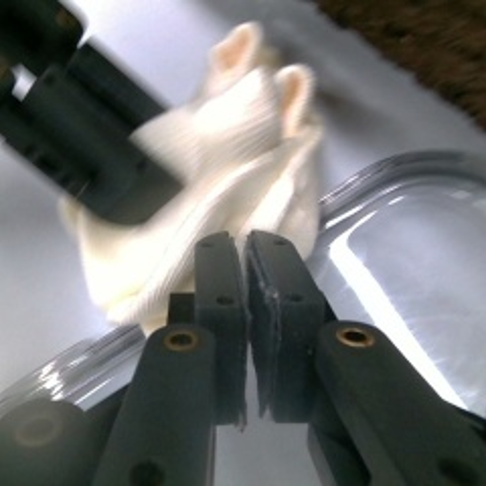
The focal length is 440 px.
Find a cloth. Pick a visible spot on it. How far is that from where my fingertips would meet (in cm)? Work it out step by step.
Where the fingertips would meet: at (236, 267), depth ≈ 11.2 cm
Cloth: at (233, 142), depth ≈ 10.3 cm
Ahead = object depth − fingertip depth = 10.3 − 11.2 = -0.9 cm
Right of the fingertips ≈ -0.1 cm
Down from the fingertips ≈ -3.0 cm
Total distance = √(ahead² + right² + down²) = √((-0.9)² + (-0.1)² + (-3.0)²) = 3.1 cm
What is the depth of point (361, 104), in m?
0.144
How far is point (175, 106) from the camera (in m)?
0.177
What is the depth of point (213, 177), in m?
0.103
